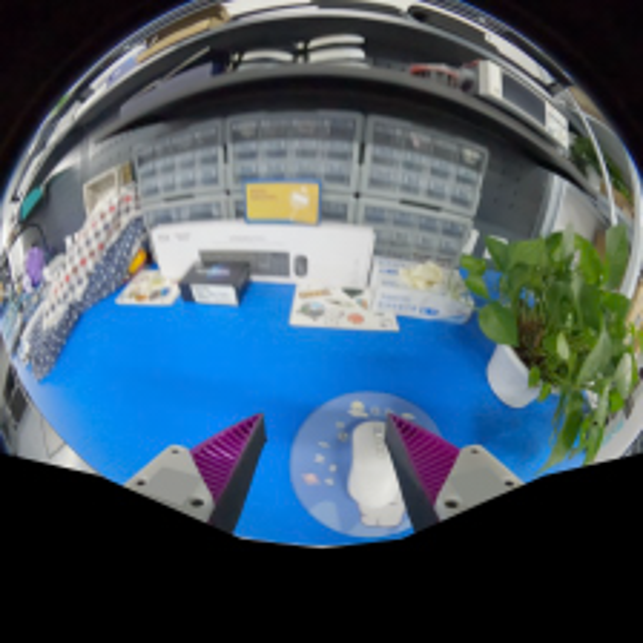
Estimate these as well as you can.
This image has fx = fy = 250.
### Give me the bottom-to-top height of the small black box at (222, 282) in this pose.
approx. 5.3 cm

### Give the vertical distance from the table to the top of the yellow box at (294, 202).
approx. 22.0 cm

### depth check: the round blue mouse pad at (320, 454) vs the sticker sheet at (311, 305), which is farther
the sticker sheet

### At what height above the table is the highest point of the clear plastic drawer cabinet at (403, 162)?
approx. 36.2 cm

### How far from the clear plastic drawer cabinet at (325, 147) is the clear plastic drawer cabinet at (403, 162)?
approx. 15.9 cm

